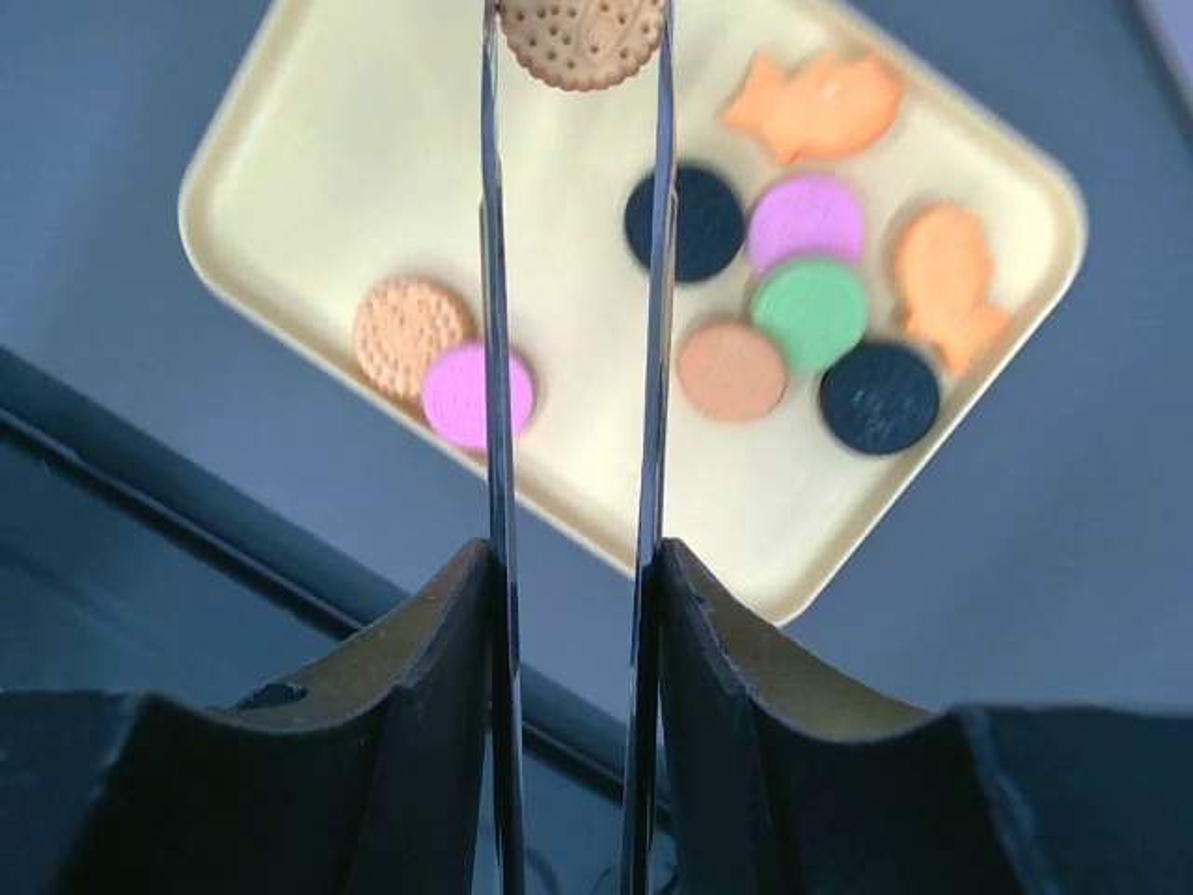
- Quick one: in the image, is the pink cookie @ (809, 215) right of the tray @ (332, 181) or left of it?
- right
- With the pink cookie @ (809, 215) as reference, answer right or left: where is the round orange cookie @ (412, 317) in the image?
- left
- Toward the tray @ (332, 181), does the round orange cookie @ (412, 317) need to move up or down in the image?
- up
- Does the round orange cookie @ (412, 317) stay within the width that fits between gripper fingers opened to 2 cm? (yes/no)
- no
